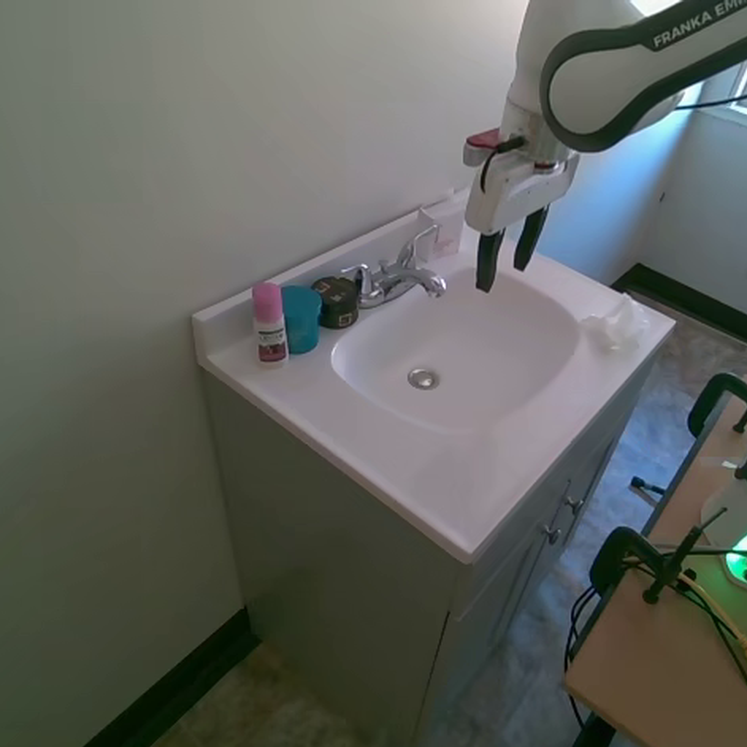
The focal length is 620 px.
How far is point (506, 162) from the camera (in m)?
0.667
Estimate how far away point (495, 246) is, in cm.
73.6
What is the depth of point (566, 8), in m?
0.593
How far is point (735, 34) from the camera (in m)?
0.475
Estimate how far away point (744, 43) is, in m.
0.475
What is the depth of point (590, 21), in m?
0.599
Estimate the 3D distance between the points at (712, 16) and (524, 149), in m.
0.236
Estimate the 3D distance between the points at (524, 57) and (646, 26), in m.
0.164
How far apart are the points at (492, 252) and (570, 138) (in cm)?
19.8
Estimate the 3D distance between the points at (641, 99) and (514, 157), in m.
0.184
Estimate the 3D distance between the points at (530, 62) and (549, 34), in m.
0.032
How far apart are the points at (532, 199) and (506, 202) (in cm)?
6.2
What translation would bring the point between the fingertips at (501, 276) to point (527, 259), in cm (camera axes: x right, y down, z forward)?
3.5, -2.6, 1.3
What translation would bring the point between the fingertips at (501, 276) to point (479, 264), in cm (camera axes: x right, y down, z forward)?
-3.2, -0.7, -5.3
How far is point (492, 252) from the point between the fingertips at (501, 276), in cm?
8.1
